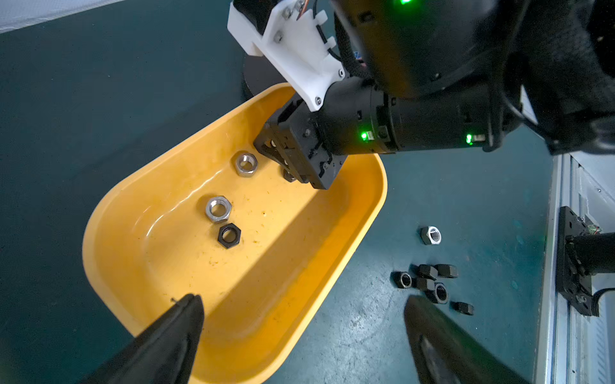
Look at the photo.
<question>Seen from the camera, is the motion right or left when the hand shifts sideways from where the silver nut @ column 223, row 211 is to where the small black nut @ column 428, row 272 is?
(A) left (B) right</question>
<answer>(B)</answer>
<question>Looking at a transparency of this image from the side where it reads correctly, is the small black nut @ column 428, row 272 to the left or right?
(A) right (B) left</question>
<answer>(A)</answer>
